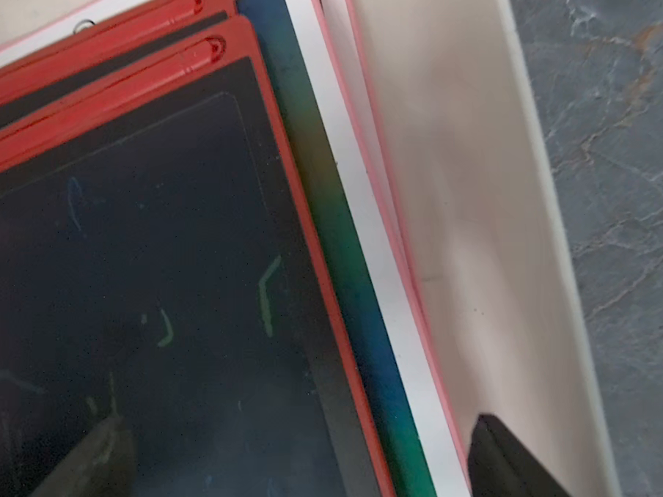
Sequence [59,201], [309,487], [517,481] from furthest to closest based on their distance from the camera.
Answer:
1. [59,201]
2. [309,487]
3. [517,481]

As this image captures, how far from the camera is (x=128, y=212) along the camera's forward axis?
173 mm

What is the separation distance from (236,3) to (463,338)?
0.138m

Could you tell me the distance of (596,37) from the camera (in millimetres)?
166

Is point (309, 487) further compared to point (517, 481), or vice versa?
point (309, 487)

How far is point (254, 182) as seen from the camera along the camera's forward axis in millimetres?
165

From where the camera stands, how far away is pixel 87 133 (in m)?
0.179

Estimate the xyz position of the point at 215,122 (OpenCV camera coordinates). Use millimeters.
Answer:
(-41, -42, 168)

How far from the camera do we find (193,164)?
0.169 meters

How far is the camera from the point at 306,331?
160 mm

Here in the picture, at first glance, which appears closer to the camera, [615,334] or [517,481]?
[517,481]

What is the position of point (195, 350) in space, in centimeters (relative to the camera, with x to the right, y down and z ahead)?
(-4.6, 3.0, 16.7)

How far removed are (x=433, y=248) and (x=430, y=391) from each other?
43mm

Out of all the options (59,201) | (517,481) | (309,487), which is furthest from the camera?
(59,201)

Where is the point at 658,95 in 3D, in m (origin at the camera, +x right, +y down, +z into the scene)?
(0.106, -0.047, 0.162)

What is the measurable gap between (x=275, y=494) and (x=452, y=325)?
74 millimetres

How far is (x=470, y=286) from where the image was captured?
0.172 metres

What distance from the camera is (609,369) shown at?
0.532 feet

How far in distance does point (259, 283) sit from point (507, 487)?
3.77 inches

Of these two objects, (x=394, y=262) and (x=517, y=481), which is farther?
(x=394, y=262)

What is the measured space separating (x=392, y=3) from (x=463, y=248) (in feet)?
0.296

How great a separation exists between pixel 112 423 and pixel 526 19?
17.2 centimetres

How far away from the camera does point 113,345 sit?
0.565 ft
